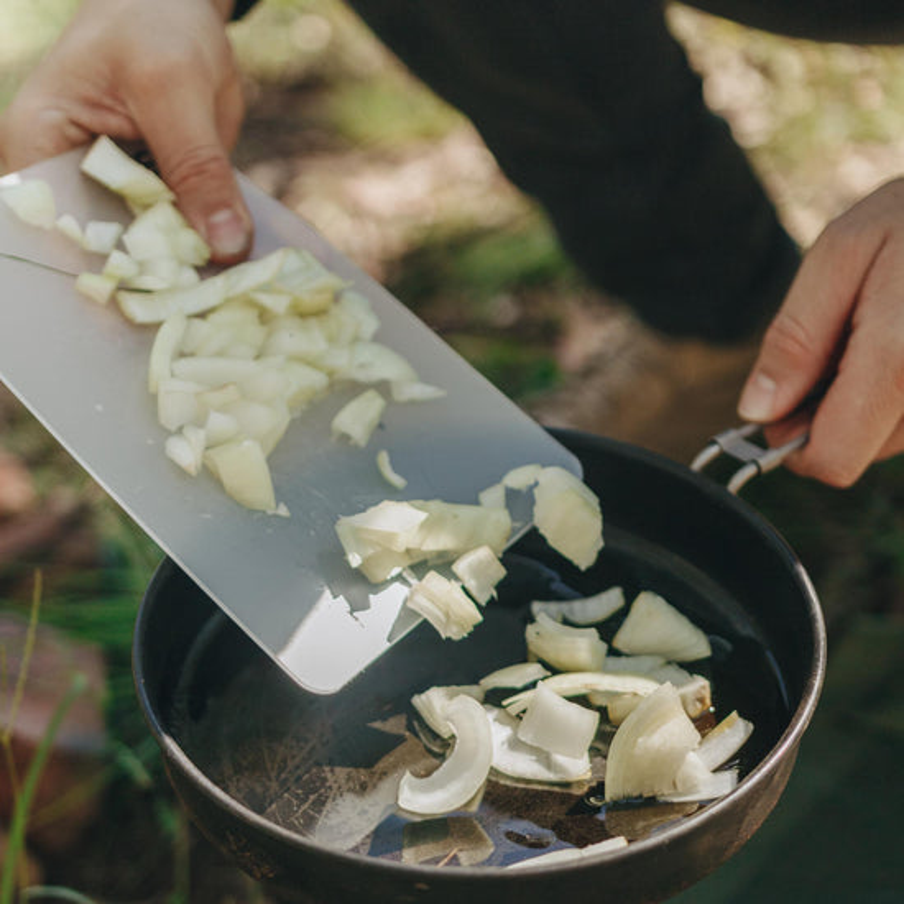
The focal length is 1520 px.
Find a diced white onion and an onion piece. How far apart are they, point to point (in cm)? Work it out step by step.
Diced white onion: pixel (454, 766), depth ~ 38.1 cm
Onion piece: pixel (585, 687), depth ~ 39.5 cm
Gap across the image ~ 3.8 cm
Depth gap = 39.5 - 38.1 = 1.4 cm
Straight-line distance = sqrt(gap across the image**2 + depth gap**2) = sqrt(3.8**2 + 1.4**2) = 4.0 cm
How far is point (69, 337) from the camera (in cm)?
41.6
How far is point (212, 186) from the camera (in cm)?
46.7
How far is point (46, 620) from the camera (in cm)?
51.6
